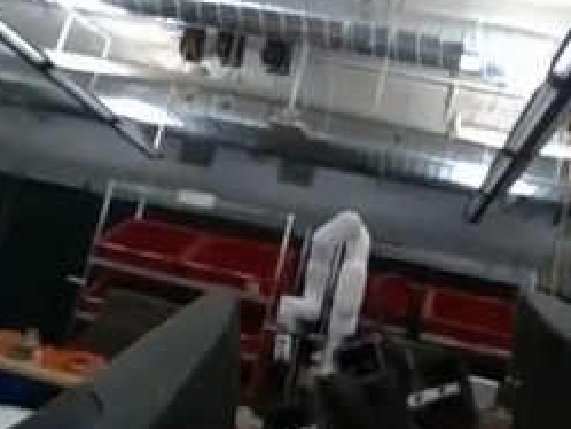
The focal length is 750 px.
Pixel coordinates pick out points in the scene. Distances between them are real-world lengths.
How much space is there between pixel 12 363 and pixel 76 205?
2010 millimetres

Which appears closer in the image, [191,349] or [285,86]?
[191,349]

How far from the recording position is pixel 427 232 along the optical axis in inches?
205.77

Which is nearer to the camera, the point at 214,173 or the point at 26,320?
the point at 26,320

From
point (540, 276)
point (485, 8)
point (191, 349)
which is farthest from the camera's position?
point (540, 276)

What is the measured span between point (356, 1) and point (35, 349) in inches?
100.29

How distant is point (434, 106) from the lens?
4.96m

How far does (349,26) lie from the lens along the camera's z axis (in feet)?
13.81

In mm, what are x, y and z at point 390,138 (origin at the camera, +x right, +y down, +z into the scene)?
(734, -525, 5102)

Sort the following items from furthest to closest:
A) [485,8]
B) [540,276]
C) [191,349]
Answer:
[540,276] → [485,8] → [191,349]

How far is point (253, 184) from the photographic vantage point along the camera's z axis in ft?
17.37

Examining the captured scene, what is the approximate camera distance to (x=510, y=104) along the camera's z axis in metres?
4.83

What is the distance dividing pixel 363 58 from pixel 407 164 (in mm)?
964

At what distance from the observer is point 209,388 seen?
87mm

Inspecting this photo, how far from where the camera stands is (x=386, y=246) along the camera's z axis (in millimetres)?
5033

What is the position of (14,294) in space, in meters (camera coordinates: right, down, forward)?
(-1.584, 0.469, 4.437)

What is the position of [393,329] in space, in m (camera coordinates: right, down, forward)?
(0.615, 0.647, 4.197)

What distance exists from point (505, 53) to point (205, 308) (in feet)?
13.85

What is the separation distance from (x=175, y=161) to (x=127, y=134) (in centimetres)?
42.6

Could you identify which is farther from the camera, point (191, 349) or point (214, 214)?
point (214, 214)

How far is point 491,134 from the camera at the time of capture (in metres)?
4.93

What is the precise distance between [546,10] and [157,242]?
8.345ft

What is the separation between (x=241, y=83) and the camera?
513.4 centimetres
